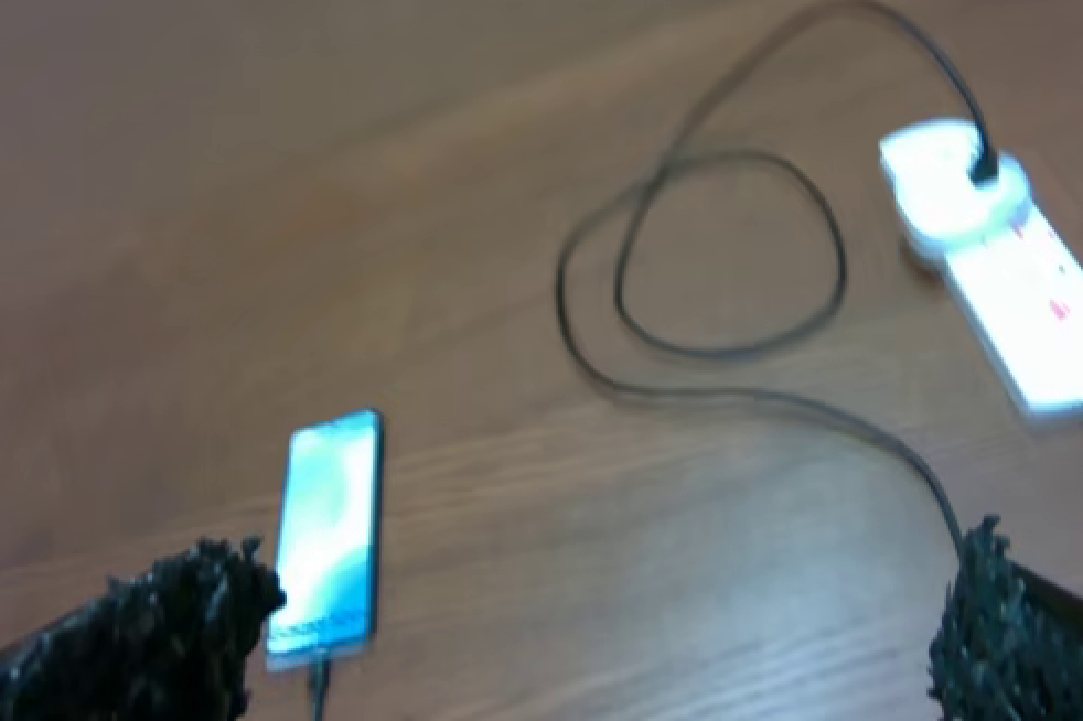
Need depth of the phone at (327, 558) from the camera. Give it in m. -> 0.470 meters
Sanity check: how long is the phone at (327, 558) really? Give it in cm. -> 16.1 centimeters
